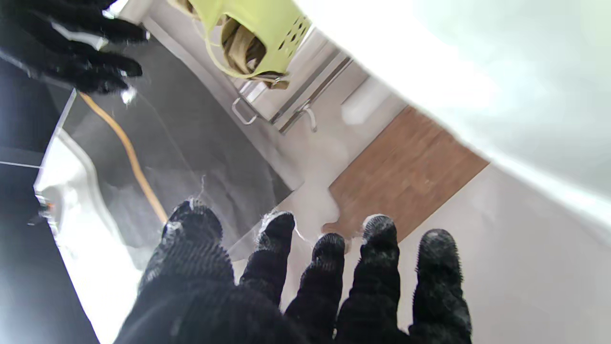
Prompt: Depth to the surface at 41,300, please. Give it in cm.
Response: 89.5 cm, roughly.

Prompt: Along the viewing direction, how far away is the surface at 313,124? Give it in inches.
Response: About 21.1 in from the camera.

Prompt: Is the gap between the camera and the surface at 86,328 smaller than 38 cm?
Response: No.

